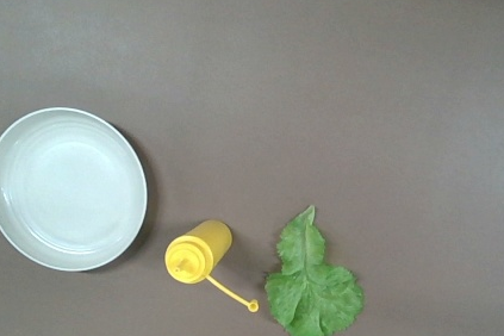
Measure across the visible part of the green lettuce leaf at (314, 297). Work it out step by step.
Actual size ≈ 13.9 cm
Edges: (280, 239), (334, 331)
Size in pixels = sqrt((334 - 280)^2 + (331 - 239)^2) = 107 px
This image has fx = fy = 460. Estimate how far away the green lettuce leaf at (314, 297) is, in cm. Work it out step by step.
Distance = focal length * actual size / size in pixels = 460 * 13.9 / 107 = 59.8 cm
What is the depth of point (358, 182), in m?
0.57
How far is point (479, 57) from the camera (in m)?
0.54
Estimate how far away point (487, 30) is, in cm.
53.3
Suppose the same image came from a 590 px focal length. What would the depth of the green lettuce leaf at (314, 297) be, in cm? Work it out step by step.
Distance = focal length * actual size / size in pixels = 590 * 13.9 / 107 = 76.6 cm
